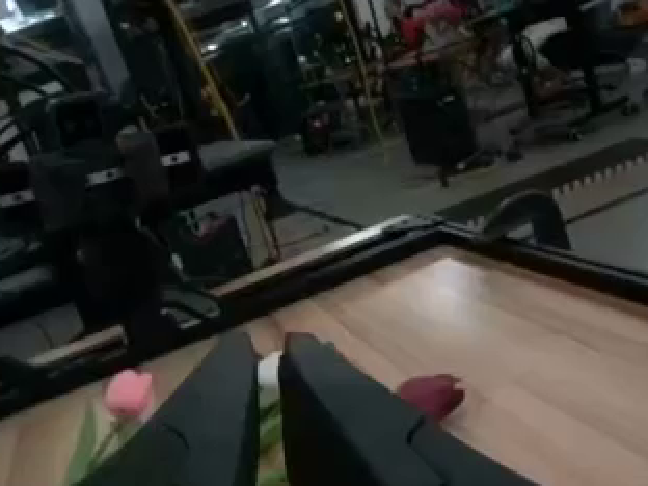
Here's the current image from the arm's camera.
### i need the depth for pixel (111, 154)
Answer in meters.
0.569 meters

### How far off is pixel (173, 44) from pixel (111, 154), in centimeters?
86.6 centimeters

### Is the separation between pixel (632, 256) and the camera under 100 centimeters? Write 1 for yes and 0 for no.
0

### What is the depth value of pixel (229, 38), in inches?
220.8 inches

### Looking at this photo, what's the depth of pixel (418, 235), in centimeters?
82.5 centimeters

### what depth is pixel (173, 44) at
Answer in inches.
53.5 inches

